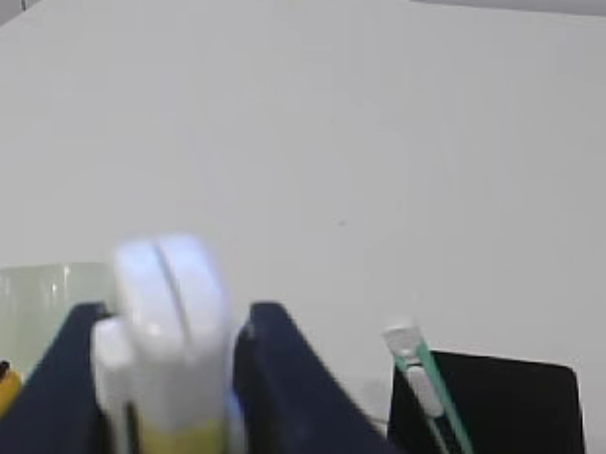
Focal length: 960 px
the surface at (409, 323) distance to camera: 44 centimeters
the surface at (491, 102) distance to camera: 84 centimeters
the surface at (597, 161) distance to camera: 76 centimeters
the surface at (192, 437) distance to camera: 10 centimeters
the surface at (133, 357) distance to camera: 9 centimeters
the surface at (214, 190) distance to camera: 76 centimeters
